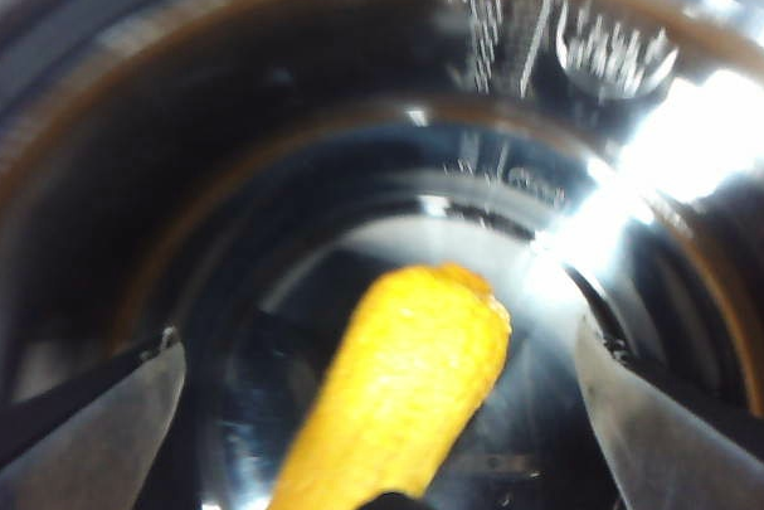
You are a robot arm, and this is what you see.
[request] where's the corn from the tool tip, lateral vertical and depth
[reply] right: 4 mm / down: 13 mm / forward: 1 mm
